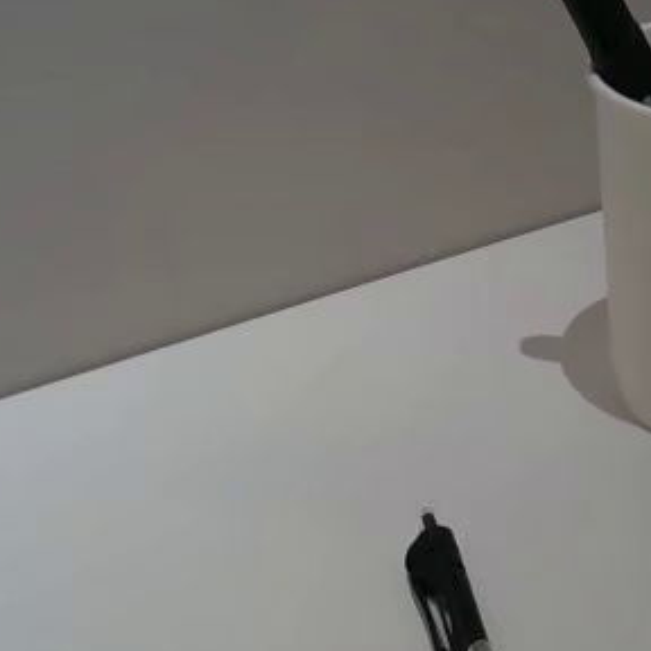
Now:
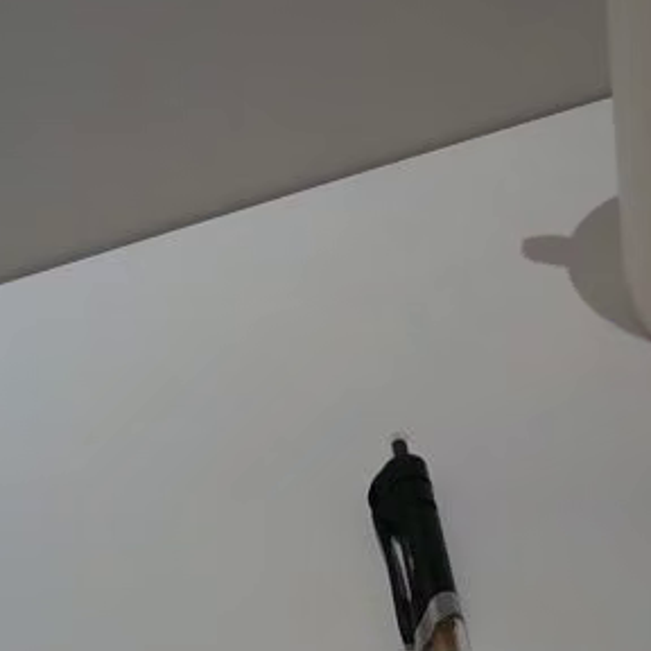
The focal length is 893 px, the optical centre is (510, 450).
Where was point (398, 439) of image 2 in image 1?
[427, 513]
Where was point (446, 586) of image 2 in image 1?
[479, 635]
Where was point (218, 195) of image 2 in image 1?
[248, 303]
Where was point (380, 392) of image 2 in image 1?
[408, 473]
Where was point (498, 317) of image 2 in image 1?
[505, 407]
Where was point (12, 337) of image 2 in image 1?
[76, 431]
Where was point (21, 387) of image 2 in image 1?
[88, 474]
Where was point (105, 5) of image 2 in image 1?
[165, 147]
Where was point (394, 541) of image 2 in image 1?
[429, 599]
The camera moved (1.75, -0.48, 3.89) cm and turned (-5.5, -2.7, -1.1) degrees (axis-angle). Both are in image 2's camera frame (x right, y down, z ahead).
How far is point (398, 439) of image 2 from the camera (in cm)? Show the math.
Same point in image 1: (427, 513)
Lens distortion: small
Without the rotation = (427, 513) rotated by (5.5, 2.7, 1.1) degrees = (469, 426)
Parallax in x = 469 - 398 = 71 px
Pixels from centre = 469 - 510 = -41 px
Depth = (focal length · move right - pixels from centre · move ahead) / parallax = (893 · 1.75 - (-41) · 3.89) / 71 = (1562.75 - (-159.49)) / 71 = 1722.24 / 71 = 24.3 cm
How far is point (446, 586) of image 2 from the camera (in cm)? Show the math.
Same point in image 1: (479, 635)
Lens distortion: small
Without the rotation = (479, 635) rotated by (5.5, 2.7, 1.1) degrees = (519, 547)
Parallax in x = 519 - 446 = 73 px
Pixels from centre = 519 - 510 = 9 px
Depth = (focal length · move right - pixels from centre · move ahead) / parallax = (893 · 1.75 - 9 · 3.89) / 73 = (1562.75 - 35.01) / 73 = 1527.74 / 73 = 20.9 cm
